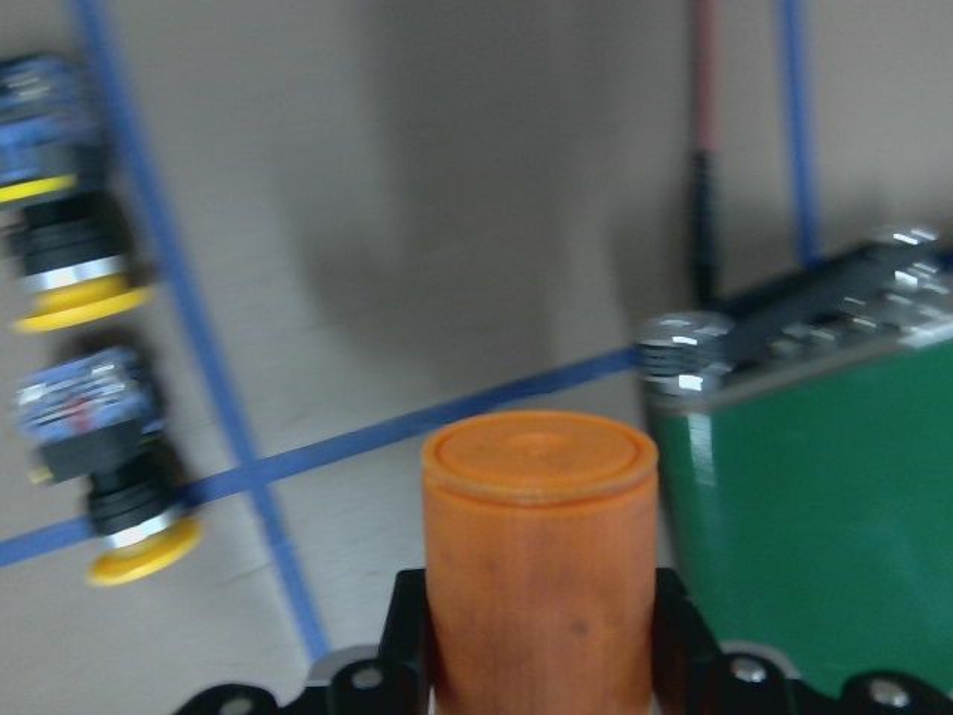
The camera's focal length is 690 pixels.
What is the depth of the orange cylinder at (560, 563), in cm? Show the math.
Physical span ≈ 4.2 cm
Opposite edges: (428, 563), (654, 563)
Apparent span = 654 − 428 = 226 px
Distance = focal length × physical span / apparent span = 690 × 4.2 / 226 = 12.8 cm
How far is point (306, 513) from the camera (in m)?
0.28
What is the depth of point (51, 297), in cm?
21.7
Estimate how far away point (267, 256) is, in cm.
25.0
